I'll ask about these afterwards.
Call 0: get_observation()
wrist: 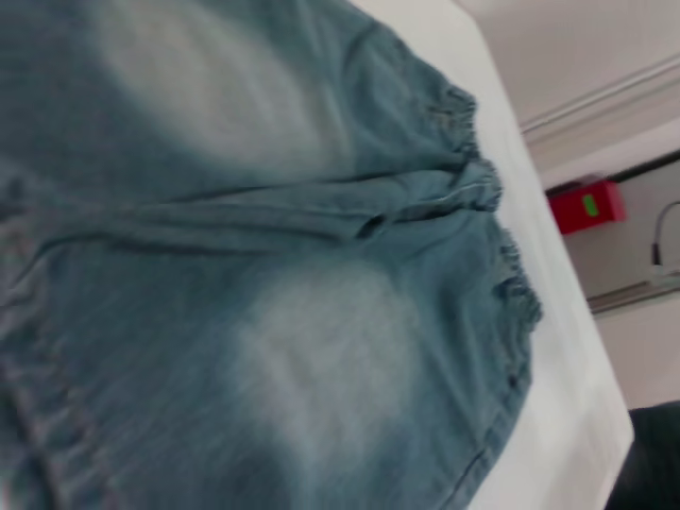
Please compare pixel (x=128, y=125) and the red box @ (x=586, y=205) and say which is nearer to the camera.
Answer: pixel (x=128, y=125)
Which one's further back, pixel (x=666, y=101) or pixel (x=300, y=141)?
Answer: pixel (x=666, y=101)
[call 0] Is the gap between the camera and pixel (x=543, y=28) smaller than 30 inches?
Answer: nope
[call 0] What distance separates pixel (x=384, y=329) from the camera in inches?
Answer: 14 inches
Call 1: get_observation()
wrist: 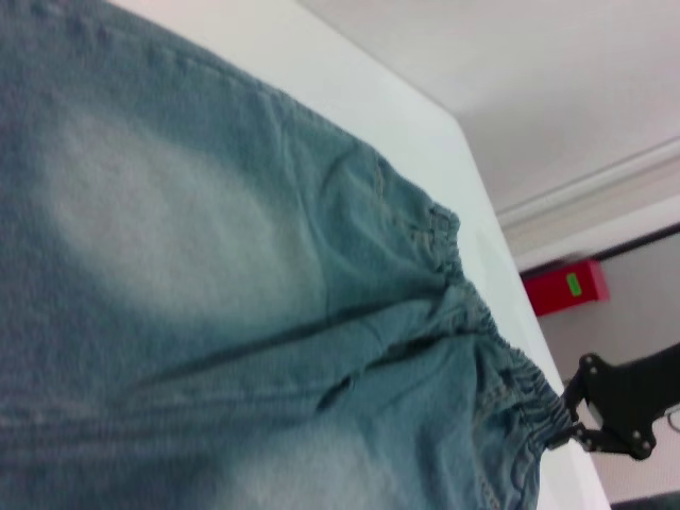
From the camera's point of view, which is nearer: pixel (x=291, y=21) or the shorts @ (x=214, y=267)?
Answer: the shorts @ (x=214, y=267)
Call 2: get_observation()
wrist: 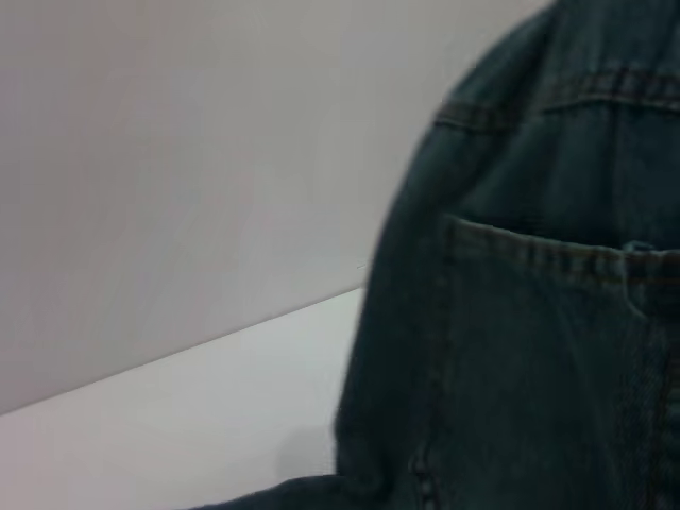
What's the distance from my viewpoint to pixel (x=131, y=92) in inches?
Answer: 15 inches
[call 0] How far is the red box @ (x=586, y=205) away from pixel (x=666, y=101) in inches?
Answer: 28 inches
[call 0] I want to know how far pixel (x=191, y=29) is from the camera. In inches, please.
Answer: 12 inches
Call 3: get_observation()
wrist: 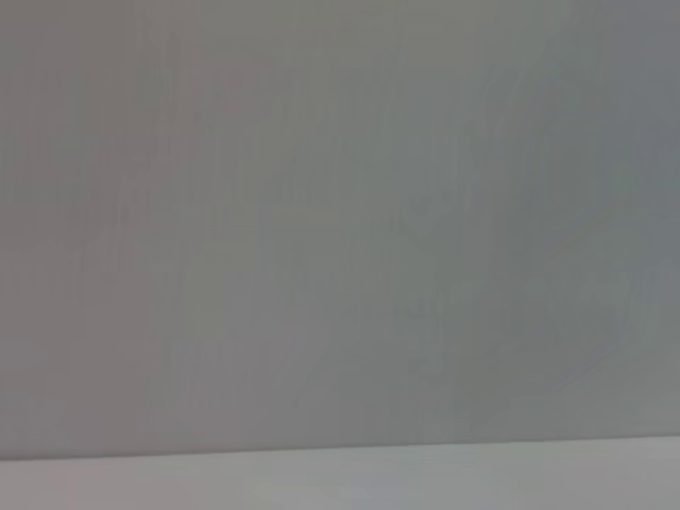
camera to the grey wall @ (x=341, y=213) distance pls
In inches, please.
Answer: 14 inches
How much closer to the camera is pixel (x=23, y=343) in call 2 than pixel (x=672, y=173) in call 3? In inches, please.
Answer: 3 inches
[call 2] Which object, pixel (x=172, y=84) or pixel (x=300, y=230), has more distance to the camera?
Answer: pixel (x=300, y=230)
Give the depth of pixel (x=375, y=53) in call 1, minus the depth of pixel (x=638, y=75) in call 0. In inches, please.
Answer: -27 inches
